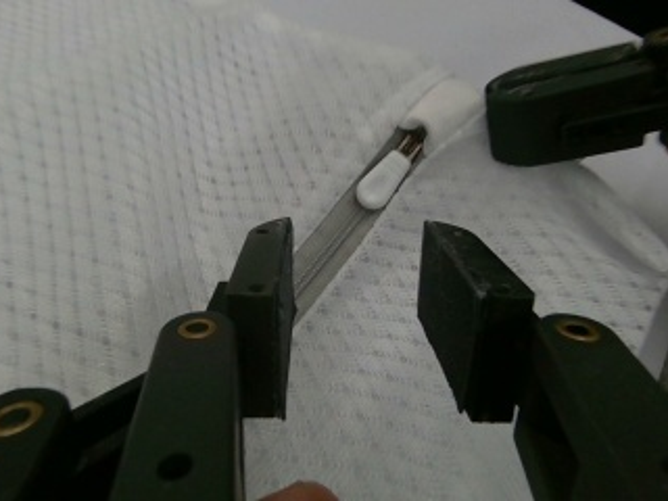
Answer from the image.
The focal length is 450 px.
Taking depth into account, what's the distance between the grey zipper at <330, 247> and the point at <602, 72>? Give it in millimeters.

approx. 104 millimeters

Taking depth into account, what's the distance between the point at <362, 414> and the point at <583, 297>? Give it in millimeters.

approx. 97 millimeters

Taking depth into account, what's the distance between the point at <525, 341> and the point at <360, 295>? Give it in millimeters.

approx. 80 millimeters

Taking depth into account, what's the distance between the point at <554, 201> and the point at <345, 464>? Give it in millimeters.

approx. 124 millimeters

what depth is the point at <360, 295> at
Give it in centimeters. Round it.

approx. 16 centimeters

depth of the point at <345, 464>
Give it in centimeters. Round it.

approx. 13 centimeters

